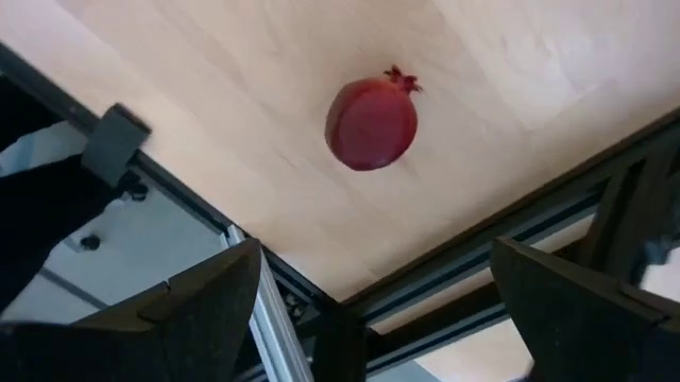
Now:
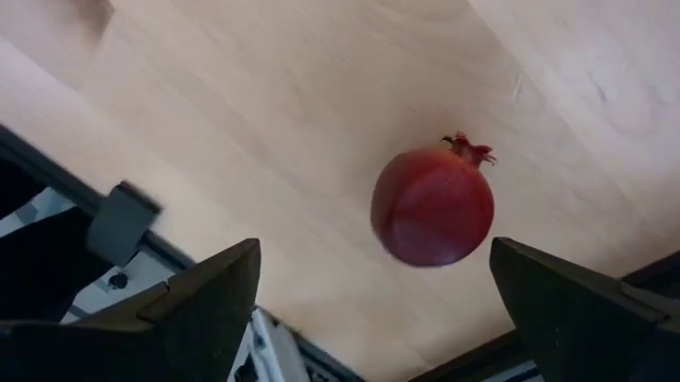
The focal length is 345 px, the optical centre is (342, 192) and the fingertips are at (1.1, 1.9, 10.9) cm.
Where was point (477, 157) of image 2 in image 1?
[407, 85]
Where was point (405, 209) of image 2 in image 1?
[348, 121]
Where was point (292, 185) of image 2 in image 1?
[264, 110]
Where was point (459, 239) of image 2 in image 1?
[389, 146]
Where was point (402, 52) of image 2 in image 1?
[357, 2]
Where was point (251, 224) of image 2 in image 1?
[229, 148]
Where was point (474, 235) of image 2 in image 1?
[400, 143]
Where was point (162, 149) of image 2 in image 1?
[153, 75]
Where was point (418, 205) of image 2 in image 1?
[358, 118]
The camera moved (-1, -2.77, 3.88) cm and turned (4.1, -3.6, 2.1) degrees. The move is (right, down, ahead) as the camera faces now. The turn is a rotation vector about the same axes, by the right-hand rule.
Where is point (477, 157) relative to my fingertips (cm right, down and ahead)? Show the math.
Same point in image 1: (407, 85)
Lens distortion: small
Without the rotation = (407, 85) rotated by (-4.1, 3.6, -2.1) degrees = (425, 108)
Shift in x = 425 − 477 = -52 px
Pixels from centre = 425 − 342 = 83 px
Depth = (focal length × move right − pixels from centre × move ahead) / shift = (345 × (-1) − 83 × 3.88) / (-52) = (-345 − 322.04) / (-52) = -667.04 / (-52) = 12.8 cm
Right of the camera = (x − centre x) × depth / focal length = (477 − 342) × 12.8 / 345 = 5.0 cm
Down from the camera = (y − centre y) × depth / focal length = (157 − 192) × 12.8 / 345 = -1.3 cm
Offset = (right, down, depth) − fingertips = (5.0, -1.3, 12.8) − (1.1, 1.9, 10.9) = (3.9, -3.2, 1.9) cm
Would the fingertips close on that exact spot? no
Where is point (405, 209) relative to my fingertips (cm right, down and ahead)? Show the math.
Same point in image 1: (348, 121)
Lens distortion: small
Without the rotation = (348, 121) rotated by (-4.1, 3.6, -2.1) degrees = (367, 146)
Shift in y = 146 − 209 = -63 px
Pixels from centre = 146 − 192 = -46 px
Depth = (focal length × move down − pixels from centre × move ahead) / shift = (345 × (-2.77) − (-46) × 3.88) / (-63) = (-955.65 − (-178.48)) / (-63) = -777.17 / (-63) = 12.3 cm
Right of the camera = (x − centre x) × depth / focal length = (405 − 342) × 12.3 / 345 = 2.2 cm
Down from the camera = (y − centre y) × depth / focal length = (209 − 192) × 12.3 / 345 = 0.6 cm
Offset = (right, down, depth) − fingertips = (2.2, 0.6, 12.3) − (1.1, 1.9, 10.9) = (1.1, -1.3, 1.4) cm
Would the fingertips close on that exact spot? no
